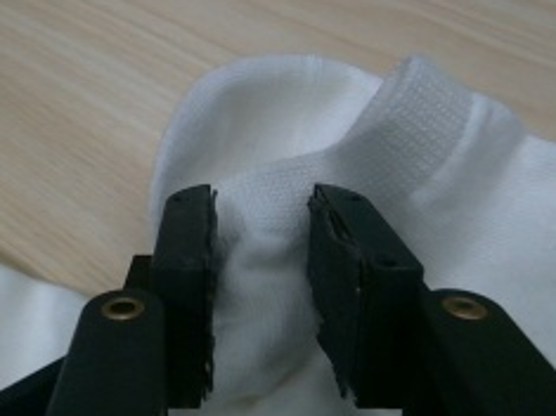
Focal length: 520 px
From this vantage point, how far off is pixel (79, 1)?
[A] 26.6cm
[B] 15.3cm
[B]

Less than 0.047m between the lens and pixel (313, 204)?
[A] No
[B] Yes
[A]

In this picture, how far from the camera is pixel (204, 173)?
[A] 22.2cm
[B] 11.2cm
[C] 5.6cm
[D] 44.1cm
[B]

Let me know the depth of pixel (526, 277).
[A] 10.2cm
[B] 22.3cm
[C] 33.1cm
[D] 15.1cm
[A]

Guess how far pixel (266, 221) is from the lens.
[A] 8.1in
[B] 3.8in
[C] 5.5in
[B]

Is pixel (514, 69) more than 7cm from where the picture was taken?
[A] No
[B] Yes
[B]

